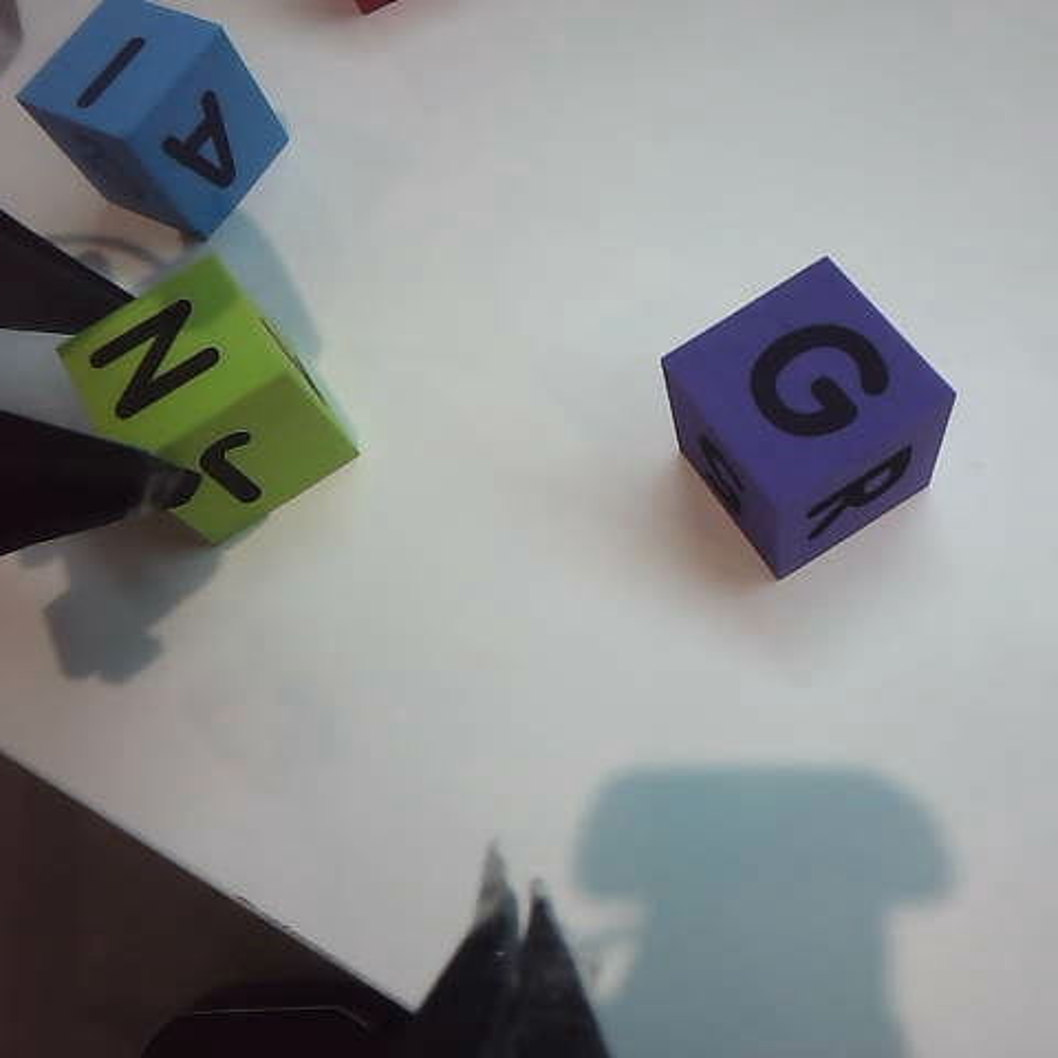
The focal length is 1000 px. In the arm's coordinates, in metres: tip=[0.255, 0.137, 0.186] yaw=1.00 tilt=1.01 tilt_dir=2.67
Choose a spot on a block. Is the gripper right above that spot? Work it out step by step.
Block: at (812, 413)
Where the gripper would land: (679, 974)
Gap right in the image ≈ 0.038 m
Gap up in the image ≈ 0.119 m
Image right, in the arm's axes = (cos(yaw), sin(yaw)) = (cos(1.00), sin(1.00)) = (0.540, 0.841)
Image up, in the arm's axes = (-sin(yaw), cos(yaw)) = (-0.841, 0.540)
Move = gap right * image right + gap up * image up = 0.038 * (0.540, 0.841) + 0.119 * (-0.841, 0.540) = (-0.080, 0.096) m
New position = tip + move = (0.255, 0.137) + (-0.080, 0.096) = (0.175, 0.233) m
Length of the move = sqrt((-0.080)^2 + 0.096^2) = 0.125 m
Lined up (within 0.02 m)? 0.125 >= 0.02, so no
